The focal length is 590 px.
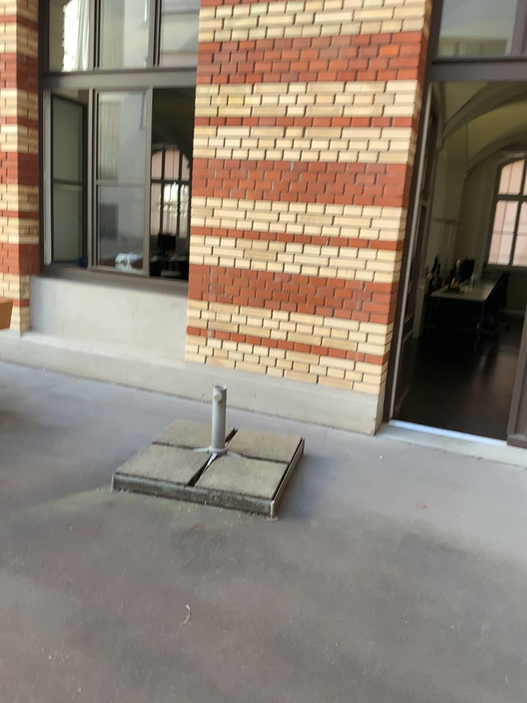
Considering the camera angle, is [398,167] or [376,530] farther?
[398,167]

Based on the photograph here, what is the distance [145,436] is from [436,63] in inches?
120

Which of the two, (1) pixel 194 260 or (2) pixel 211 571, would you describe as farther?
(1) pixel 194 260

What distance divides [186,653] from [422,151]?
3.35m

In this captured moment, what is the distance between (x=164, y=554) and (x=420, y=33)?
11.0 ft

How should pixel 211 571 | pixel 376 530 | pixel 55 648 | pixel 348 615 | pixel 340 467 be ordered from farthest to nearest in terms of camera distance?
pixel 340 467 → pixel 376 530 → pixel 211 571 → pixel 348 615 → pixel 55 648

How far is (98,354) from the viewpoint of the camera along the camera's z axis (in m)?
4.99

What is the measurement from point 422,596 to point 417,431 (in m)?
1.93

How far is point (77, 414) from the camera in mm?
4074

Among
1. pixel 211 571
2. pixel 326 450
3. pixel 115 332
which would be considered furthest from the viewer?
pixel 115 332

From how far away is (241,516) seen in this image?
285 centimetres

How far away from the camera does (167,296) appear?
4812 mm

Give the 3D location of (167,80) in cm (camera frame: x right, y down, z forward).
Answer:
(-76, -212, 460)

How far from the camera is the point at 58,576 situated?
7.52ft

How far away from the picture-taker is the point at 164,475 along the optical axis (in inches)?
120

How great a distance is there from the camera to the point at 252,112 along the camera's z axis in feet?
13.4

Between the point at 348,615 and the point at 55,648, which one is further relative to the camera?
the point at 348,615

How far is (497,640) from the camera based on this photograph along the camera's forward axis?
6.91 ft

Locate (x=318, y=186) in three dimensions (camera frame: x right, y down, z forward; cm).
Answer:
(37, -111, 399)

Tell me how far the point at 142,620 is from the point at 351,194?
290cm

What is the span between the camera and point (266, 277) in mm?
4246

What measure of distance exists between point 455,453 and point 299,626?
2105 mm

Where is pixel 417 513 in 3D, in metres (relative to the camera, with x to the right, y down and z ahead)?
(0.78, 0.84, 2.99)
